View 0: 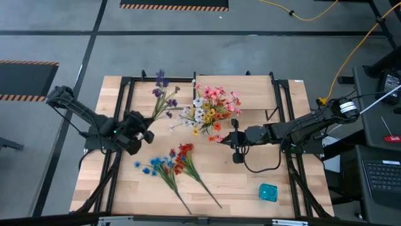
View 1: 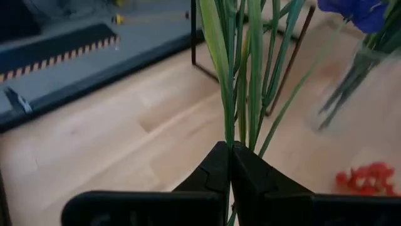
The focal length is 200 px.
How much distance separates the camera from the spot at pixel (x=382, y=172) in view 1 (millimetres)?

Around 231 mm.

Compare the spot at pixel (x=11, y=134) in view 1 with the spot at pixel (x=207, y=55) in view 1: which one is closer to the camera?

The spot at pixel (x=11, y=134) in view 1.

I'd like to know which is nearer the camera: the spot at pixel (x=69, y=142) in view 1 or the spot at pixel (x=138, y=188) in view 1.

The spot at pixel (x=138, y=188) in view 1.

